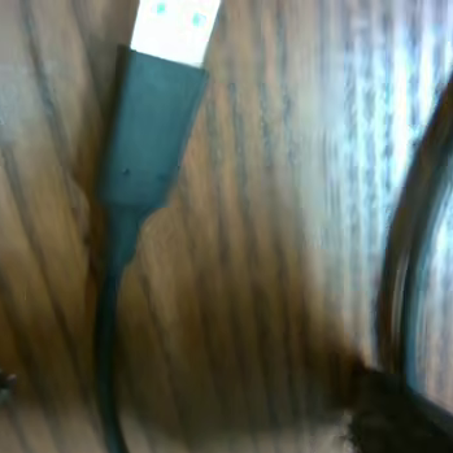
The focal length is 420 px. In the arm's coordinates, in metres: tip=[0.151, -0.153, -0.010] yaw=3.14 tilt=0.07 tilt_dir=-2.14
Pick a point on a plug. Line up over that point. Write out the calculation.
Plug: pixel (152, 117)
Going straight down, the gripper lands at: (172, 374)
Gap right in the picture ≈ -0.004 m
Gap up in the picture ≈ 0.059 m
Picture right, in the arm's axes = (cos(yaw), sin(yaw)) = (cos(3.14), sin(3.14)) = (-1.000, 0.002)
Picture up, in the arm's axes = (-sin(yaw), cos(yaw)) = (-0.002, -1.000)
Move = gap right × picture right + gap up × picture up = -0.004 × (-1.000, 0.002) + 0.059 × (-0.002, -1.000) = (0.004, -0.059) m
Target = tip + move = (0.151, -0.153) + (0.004, -0.059) = (0.155, -0.212) m
Distance to move = √(0.004² + (-0.059)²) = 0.059 m
Lined up before moving (within 0.02 m)? 0.059 ≥ 0.02, so no
